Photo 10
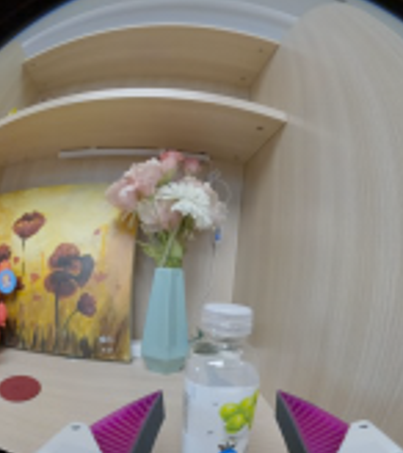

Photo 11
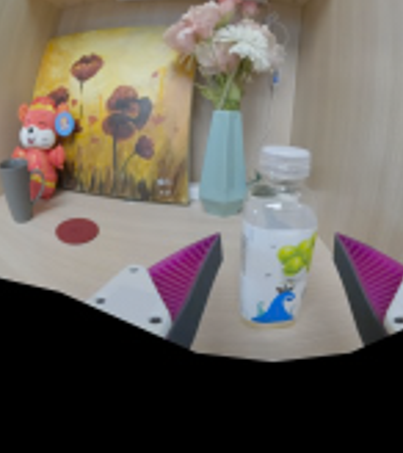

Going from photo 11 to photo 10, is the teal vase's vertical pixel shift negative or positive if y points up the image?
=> negative
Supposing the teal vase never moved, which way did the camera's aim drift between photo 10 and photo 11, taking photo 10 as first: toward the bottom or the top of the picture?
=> the bottom
